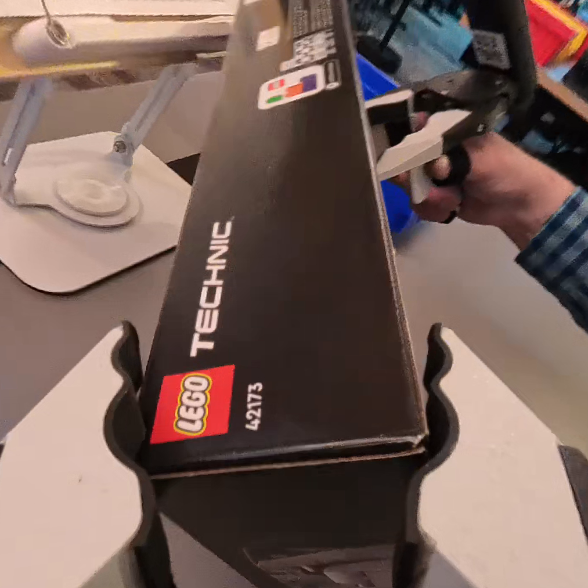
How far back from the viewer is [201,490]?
10.5 cm

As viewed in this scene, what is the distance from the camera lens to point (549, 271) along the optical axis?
438 millimetres

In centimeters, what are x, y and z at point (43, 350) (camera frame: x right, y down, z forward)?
(-18.3, 4.4, 33.2)

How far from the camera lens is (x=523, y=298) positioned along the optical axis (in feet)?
2.35

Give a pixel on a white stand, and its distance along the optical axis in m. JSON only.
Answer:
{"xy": [62, 208], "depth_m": 0.428}

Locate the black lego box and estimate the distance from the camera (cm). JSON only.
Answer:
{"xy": [285, 238], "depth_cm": 14.6}

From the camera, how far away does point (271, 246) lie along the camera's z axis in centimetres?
14.5

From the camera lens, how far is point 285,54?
248 millimetres

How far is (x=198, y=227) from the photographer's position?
16.3cm

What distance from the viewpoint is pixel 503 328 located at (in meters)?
0.63

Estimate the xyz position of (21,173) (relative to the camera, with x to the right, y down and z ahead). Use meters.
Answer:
(-0.246, -0.101, 0.439)

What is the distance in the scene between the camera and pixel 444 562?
62 millimetres
